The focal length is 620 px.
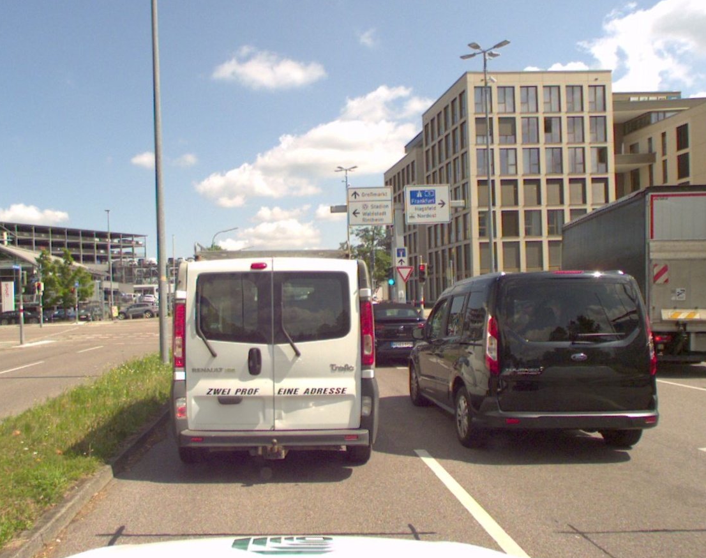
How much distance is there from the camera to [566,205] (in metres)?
74.8

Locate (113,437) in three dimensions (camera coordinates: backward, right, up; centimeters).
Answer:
(-619, -255, -165)

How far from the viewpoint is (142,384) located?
33.4 feet

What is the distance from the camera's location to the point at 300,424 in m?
5.27

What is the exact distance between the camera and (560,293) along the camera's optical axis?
7788 mm

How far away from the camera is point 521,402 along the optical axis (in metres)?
5.99

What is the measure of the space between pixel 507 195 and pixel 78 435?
71153 mm

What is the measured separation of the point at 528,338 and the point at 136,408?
481cm

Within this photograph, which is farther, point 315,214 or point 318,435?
point 315,214

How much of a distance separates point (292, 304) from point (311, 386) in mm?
2291

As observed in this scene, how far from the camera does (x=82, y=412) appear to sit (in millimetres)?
6765

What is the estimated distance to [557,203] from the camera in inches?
2934

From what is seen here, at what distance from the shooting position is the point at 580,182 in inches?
2977

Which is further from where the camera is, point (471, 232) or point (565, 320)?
point (471, 232)

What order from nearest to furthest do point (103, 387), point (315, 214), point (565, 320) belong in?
1. point (565, 320)
2. point (103, 387)
3. point (315, 214)

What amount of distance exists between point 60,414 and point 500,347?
210 inches

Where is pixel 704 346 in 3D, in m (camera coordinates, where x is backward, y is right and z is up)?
(-13.44, 6.89, -1.36)

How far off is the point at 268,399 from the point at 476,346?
2.38 meters

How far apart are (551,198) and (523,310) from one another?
7208 cm

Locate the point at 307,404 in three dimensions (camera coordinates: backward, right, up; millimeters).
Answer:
(-5333, -438, -1080)

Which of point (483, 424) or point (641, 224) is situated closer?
point (483, 424)

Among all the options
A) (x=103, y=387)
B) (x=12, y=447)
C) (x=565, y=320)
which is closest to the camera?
(x=12, y=447)

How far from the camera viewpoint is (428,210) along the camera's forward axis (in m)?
29.4
